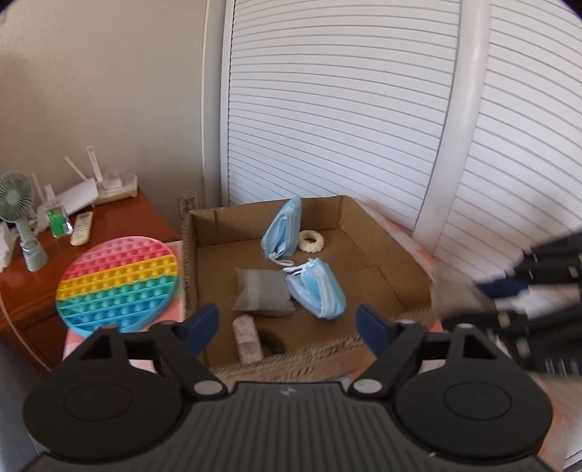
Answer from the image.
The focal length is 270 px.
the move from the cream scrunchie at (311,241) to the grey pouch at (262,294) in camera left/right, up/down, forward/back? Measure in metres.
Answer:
Left by 0.065m, down by 0.058m, back by 0.126m.
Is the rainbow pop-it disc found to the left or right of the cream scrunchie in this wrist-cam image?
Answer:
Left.
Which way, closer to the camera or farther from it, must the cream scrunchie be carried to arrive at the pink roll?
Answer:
Closer.
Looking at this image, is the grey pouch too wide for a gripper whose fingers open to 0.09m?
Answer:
No.
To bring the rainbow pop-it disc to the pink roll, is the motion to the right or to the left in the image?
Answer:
Right.
